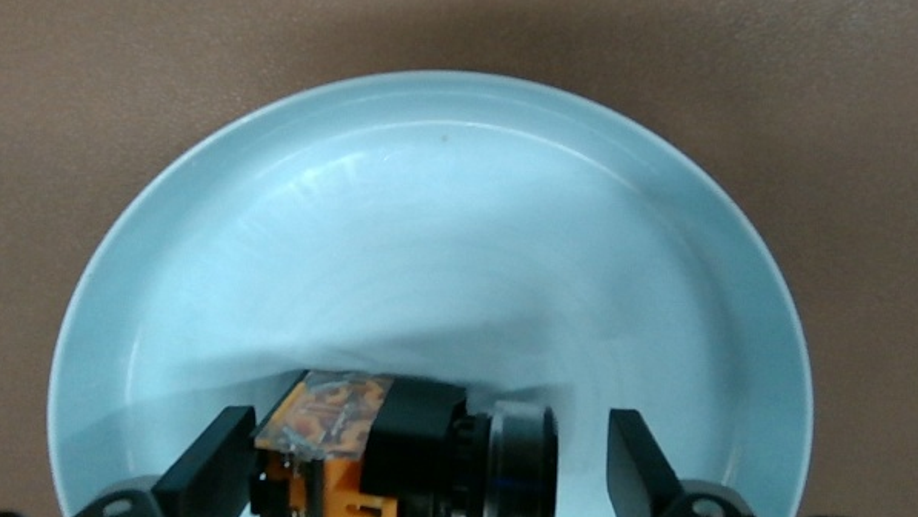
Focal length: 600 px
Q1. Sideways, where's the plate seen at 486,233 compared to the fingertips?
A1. 15 millimeters to the right

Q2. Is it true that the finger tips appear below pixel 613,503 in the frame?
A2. no

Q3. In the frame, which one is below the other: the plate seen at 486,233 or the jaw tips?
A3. the jaw tips

